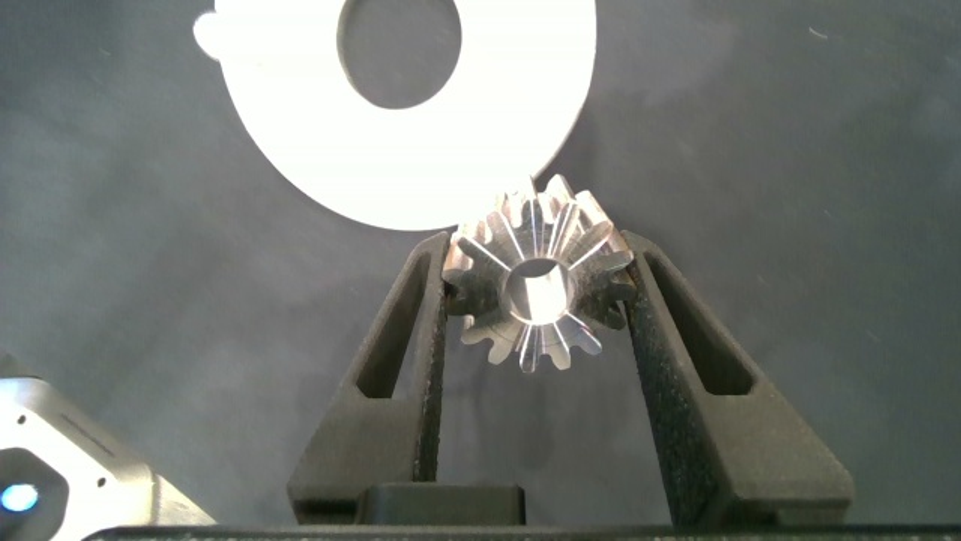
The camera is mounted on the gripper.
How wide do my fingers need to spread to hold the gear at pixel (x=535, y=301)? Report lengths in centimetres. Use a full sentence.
The gear at pixel (x=535, y=301) measures 4.1 cm across.

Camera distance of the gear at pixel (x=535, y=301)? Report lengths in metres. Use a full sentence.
The camera is separated from the gear at pixel (x=535, y=301) by 0.110 m.

